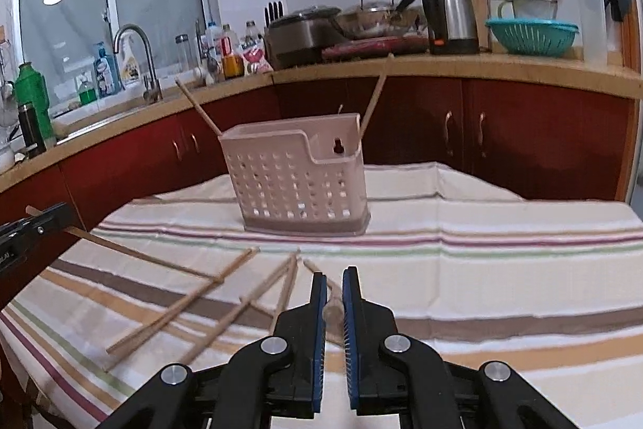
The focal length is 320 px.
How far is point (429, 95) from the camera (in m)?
0.701
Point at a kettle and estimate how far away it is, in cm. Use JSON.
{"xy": [449, 10], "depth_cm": 70.4}
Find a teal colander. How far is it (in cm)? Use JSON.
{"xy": [521, 36], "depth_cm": 70.1}
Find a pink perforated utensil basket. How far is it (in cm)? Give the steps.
Pixel: (297, 173)
Edge pixels: (288, 119), (300, 232)
Apparent size = √((300 - 288)² + (232 - 119)²) = 114 px
Actual size ≈ 15.4 cm
Distance from the camera = focal length · actual size / apparent size = 320 · 15.4 / 114 = 43.2 cm
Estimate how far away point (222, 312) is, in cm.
32.1
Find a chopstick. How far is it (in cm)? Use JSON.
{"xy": [142, 333], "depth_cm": 29.3}
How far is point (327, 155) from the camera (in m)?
0.432
